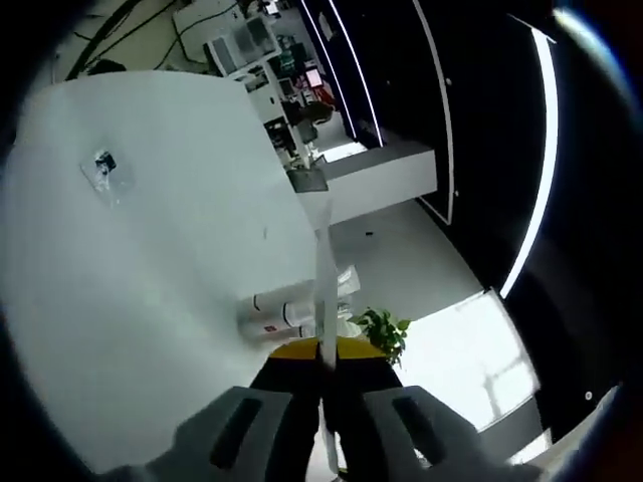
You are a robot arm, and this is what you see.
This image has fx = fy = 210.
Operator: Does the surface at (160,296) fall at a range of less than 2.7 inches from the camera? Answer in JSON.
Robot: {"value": false}
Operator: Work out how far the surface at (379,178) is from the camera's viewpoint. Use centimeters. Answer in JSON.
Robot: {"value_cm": 279.0}
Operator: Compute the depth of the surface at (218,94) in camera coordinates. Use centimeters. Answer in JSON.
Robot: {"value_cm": 42.0}
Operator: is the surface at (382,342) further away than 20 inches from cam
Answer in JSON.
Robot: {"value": true}
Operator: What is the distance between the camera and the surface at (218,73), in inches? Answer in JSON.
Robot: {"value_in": 42.0}
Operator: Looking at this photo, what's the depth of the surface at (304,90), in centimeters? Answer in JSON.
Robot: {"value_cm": 390.5}
